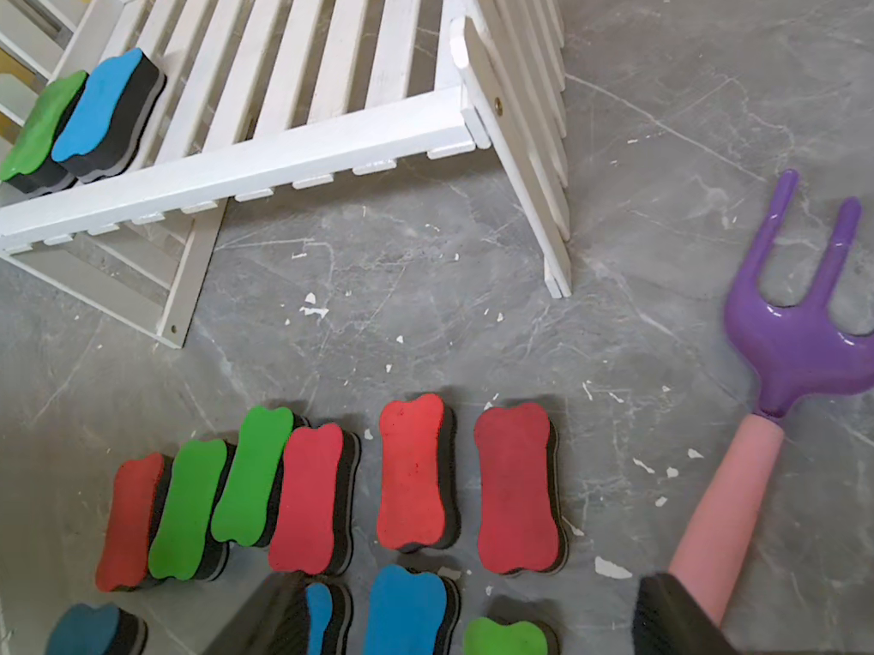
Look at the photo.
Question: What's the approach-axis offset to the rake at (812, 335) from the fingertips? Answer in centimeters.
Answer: about 16.5 centimeters

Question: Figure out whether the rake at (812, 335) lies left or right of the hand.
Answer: right

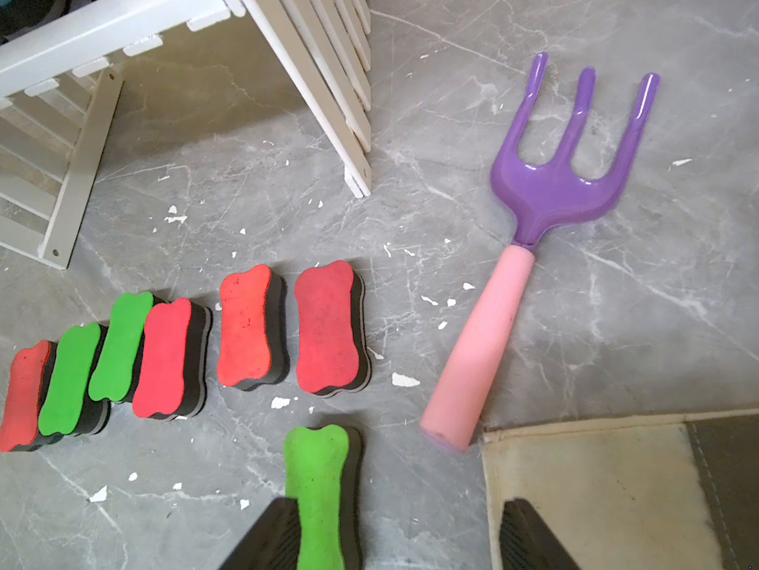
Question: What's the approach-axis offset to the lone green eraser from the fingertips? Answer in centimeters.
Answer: about 6.6 centimeters

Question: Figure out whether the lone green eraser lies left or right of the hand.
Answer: left

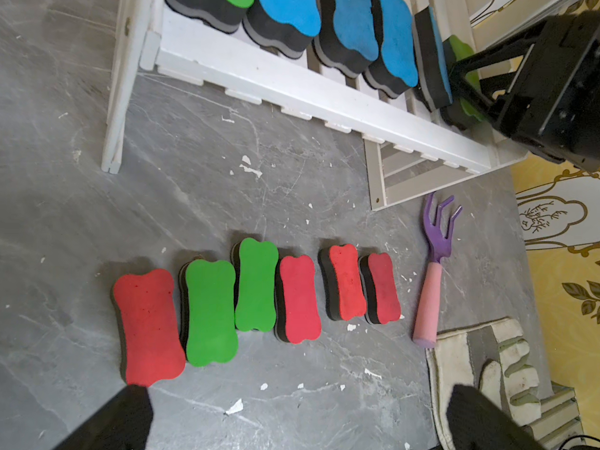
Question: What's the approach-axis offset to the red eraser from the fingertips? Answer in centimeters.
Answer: about 10.0 centimeters

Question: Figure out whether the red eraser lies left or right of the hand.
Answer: left

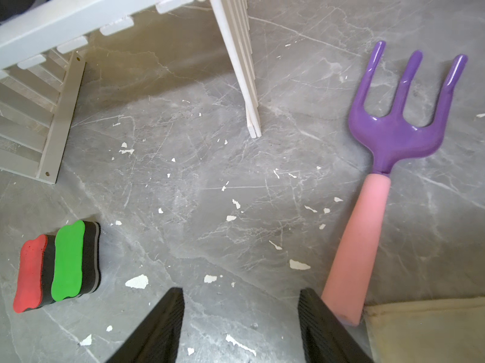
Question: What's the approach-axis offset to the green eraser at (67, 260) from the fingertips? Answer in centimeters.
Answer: about 9.0 centimeters

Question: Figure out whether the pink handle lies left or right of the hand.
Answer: right

